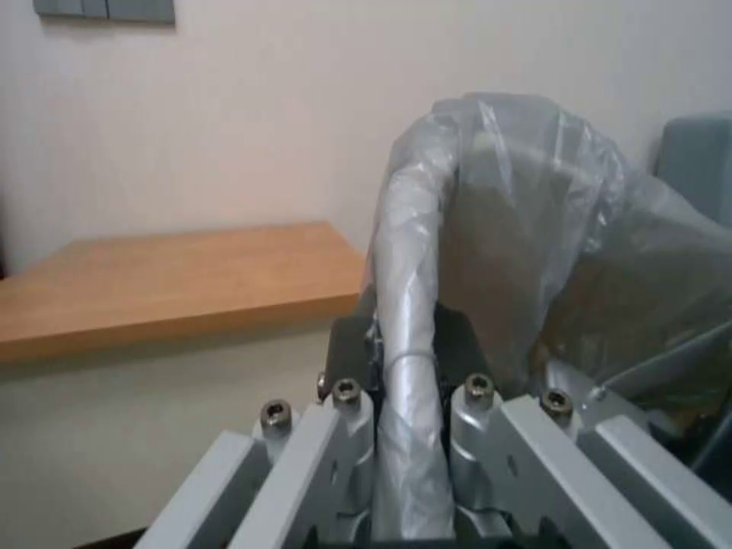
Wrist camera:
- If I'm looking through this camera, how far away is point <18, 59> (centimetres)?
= 51.5
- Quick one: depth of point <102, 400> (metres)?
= 0.334
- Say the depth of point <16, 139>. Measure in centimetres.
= 53.1
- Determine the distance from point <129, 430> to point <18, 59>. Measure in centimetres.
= 46.3
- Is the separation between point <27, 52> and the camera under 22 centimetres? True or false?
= False
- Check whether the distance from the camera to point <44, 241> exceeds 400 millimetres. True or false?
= True
